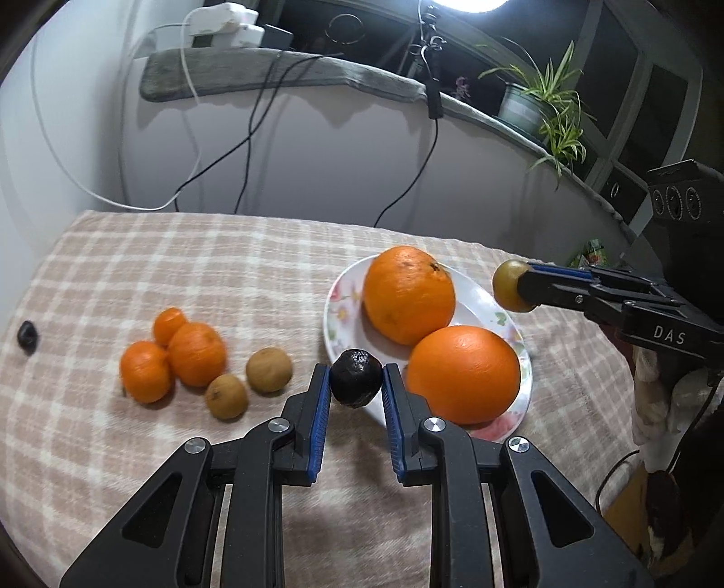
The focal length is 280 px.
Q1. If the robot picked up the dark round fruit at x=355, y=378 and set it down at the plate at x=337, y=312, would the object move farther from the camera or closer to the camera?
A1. Farther.

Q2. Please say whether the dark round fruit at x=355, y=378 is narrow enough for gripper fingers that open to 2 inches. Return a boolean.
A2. True

